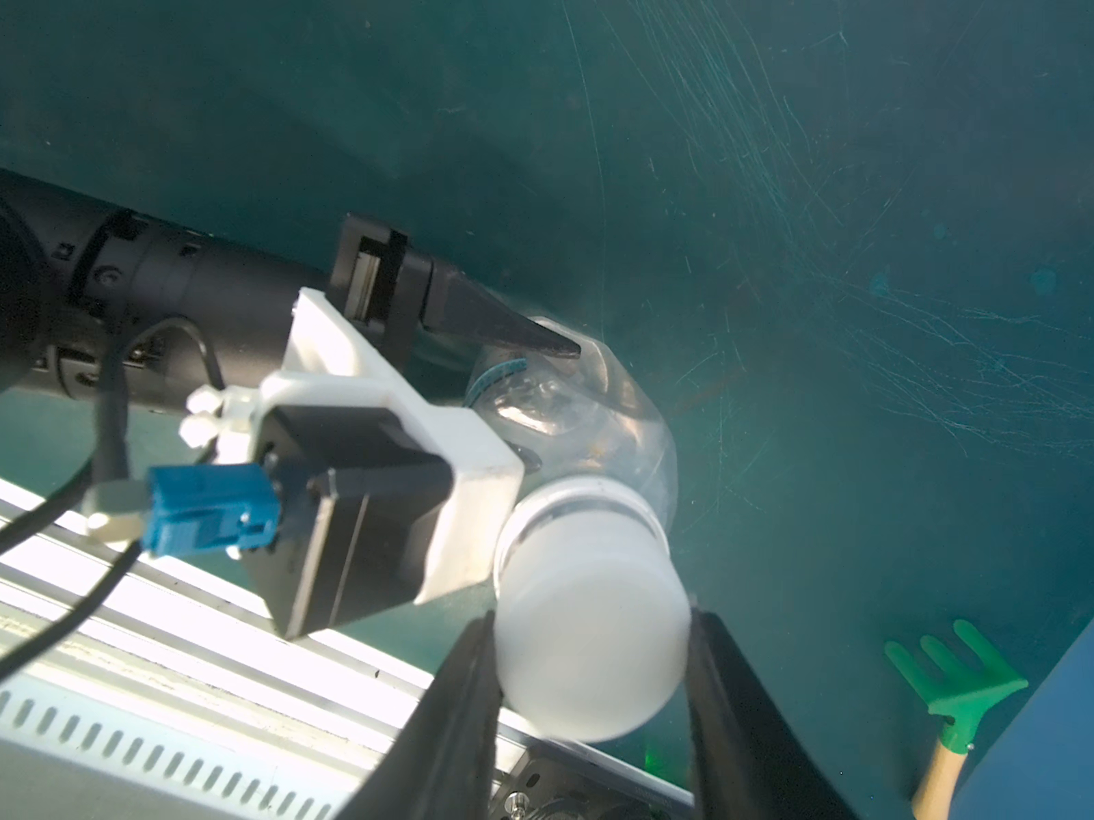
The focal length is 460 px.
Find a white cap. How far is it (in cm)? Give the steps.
Location: (591, 627)
Endpoints: (497, 610), (689, 607)
Size in the image = √((689 − 497)² + (610 − 607)²) = 192 px
Physical size ≈ 3.7 cm
Distance = focal length × physical size ÷ size in the image = 460 × 3.7 ÷ 192 = 8.9 cm
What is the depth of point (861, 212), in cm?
26.3
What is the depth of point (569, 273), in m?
0.244
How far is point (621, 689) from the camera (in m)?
0.089
